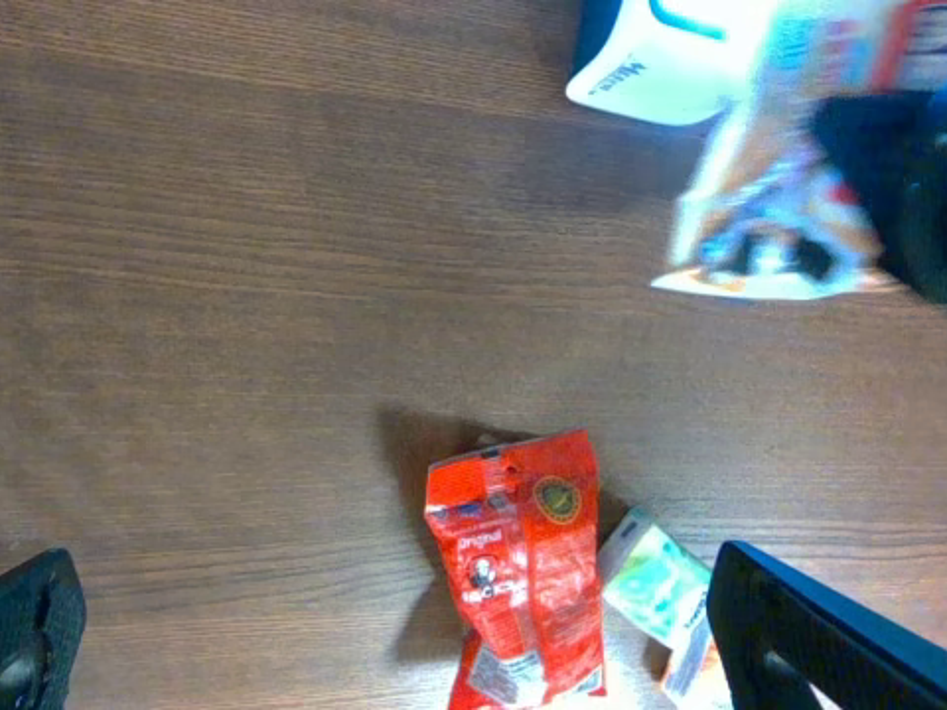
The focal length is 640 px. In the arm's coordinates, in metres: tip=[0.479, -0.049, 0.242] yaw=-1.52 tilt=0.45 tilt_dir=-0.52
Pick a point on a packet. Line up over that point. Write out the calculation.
Packet: pixel (509, 494)
Going straight down, the gripper lands at: (280, 380)
Offset right in the image: about 0.120 m
Offset up in the image: about -0.061 m
Image right, in the arm's axes = (cos(yaw), sin(yaw)) = (cos(-1.52), sin(-1.52)) = (0.051, -0.999)
Image up, in the arm's axes = (-sin(yaw), cos(yaw)) = (0.999, 0.051)
Move = offset right * image right + offset up * image up = 0.120 * (0.051, -0.999) + (-0.061) * (0.999, 0.051) = (-0.055, -0.123) m
Goal = tip + move = (0.479, -0.049) + (-0.055, -0.123) = (0.424, -0.172) m
Length of the move = sqrt((-0.055)^2 + (-0.123)^2) = 0.135 m
Lined up before the move (within 0.02 m)? 0.135 >= 0.02, so no
